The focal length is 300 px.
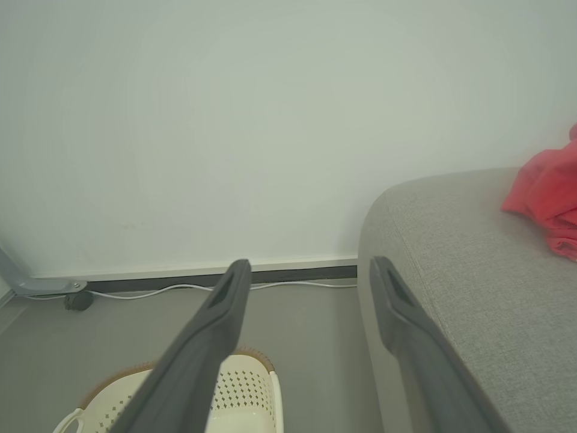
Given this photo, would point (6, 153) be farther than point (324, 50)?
Yes

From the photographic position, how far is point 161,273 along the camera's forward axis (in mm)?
835

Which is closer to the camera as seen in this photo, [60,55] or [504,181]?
[504,181]

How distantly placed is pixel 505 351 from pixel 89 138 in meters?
0.783

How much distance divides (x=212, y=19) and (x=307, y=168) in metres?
0.313

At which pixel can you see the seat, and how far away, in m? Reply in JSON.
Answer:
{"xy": [493, 312], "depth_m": 0.233}

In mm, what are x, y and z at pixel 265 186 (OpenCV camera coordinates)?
(-53, -69, 688)

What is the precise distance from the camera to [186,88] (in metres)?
0.589

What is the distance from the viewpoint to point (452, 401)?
0.176 ft

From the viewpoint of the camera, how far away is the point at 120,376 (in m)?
0.451

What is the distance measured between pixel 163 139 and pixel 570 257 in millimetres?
683

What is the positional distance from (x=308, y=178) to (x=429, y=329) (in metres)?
0.612

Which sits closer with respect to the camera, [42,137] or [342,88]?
[342,88]

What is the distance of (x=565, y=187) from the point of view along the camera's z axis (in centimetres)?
24.3

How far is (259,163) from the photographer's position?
2.166 ft

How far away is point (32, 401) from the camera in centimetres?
60.4

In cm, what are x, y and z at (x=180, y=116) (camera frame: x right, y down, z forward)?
(-21.6, -19.9, 61.9)

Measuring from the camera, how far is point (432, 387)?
58 mm
